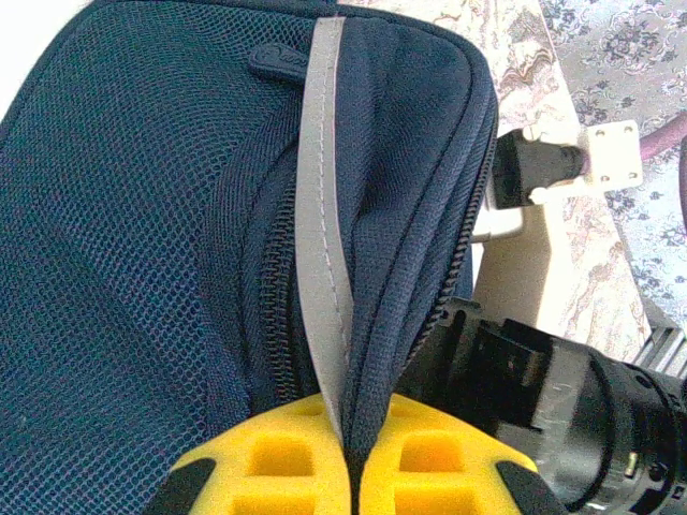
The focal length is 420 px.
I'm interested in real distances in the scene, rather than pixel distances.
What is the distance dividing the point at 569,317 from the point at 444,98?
403 mm

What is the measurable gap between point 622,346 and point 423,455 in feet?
1.71

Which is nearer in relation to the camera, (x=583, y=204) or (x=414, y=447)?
(x=414, y=447)

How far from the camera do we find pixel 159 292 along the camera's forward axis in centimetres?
12.1

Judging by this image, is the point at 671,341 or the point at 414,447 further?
the point at 671,341

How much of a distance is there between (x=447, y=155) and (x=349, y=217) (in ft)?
0.08

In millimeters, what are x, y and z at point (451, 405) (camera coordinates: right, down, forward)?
(31, 41, 118)

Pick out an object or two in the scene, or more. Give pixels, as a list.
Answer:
- grey strip (323, 215)

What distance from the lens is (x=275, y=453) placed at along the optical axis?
7.2cm

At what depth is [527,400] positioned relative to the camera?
114mm

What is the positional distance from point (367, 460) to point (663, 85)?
53.4cm

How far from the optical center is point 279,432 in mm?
72

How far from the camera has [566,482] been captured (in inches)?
4.51

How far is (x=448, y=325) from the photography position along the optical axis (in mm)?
130

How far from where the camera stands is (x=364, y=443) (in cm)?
6.8

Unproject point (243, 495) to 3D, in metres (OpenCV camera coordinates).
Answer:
(-0.014, 0.033, 0.058)

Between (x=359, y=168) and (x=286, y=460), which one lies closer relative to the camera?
(x=286, y=460)

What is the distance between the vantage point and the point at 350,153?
100 millimetres
